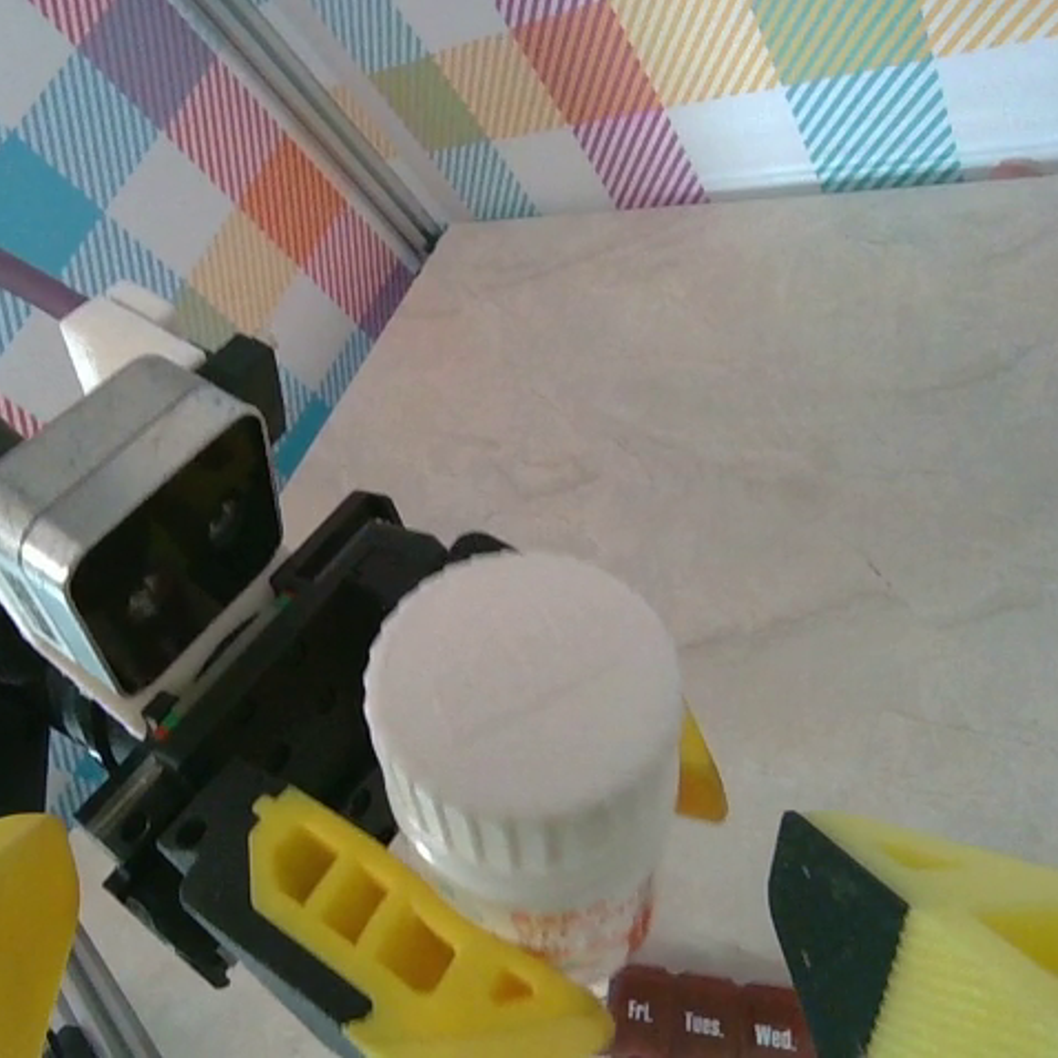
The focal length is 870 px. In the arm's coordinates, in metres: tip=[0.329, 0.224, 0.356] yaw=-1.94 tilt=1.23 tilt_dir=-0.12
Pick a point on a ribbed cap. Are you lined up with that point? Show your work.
Ribbed cap: at (523, 700)
Where the gripper would land if it went straight down: (545, 918)
Gap right in the picture ≈ 0.008 m (as if seen from straight overhead; perspective puts the point's pixel left of the landing spot)
Gap up in the picture ≈ 0.020 m
Picture right, in the arm's axes = (cos(yaw), sin(yaw)) = (cos(-1.94), sin(-1.94)) = (-0.361, -0.933)
Picture up, in the arm's axes = (-sin(yaw), cos(yaw)) = (0.933, -0.361)
Move = gap right × picture right + gap up × picture up = 0.008 × (-0.361, -0.933) + 0.020 × (0.933, -0.361) = (0.016, -0.015) m
Target = tip + move = (0.329, 0.224) + (0.016, -0.015) = (0.345, 0.209) m
Length of the move = √(0.016² + (-0.015)²) = 0.022 m
Lined up (within 0.02 m)? 0.022 ≥ 0.02, so no
